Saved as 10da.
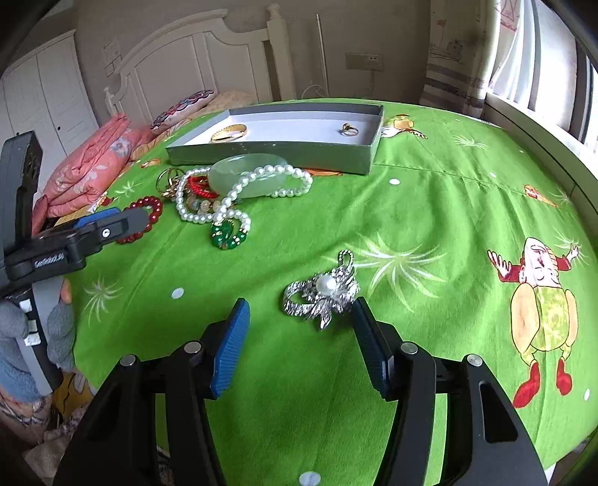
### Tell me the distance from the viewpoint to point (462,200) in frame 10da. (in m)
Point (462,200) in frame 10da has a depth from the camera of 0.172 m.

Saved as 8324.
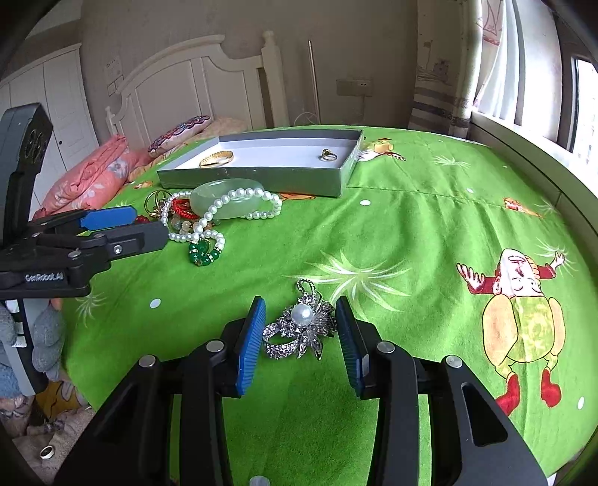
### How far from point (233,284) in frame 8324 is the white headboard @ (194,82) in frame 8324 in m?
The distance from the white headboard @ (194,82) in frame 8324 to point (233,284) in frame 8324 is 1.388 m.

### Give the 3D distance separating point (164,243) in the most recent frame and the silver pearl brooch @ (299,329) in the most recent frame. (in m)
As the crow flies, point (164,243) in the most recent frame to the silver pearl brooch @ (299,329) in the most recent frame is 0.100 m.

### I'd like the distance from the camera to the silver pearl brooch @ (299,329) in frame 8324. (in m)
The silver pearl brooch @ (299,329) in frame 8324 has a depth from the camera of 0.119 m.

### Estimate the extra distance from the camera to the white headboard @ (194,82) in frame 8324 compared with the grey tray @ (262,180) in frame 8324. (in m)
Along the depth axis, the white headboard @ (194,82) in frame 8324 lies beyond the grey tray @ (262,180) in frame 8324 by 0.720 m.

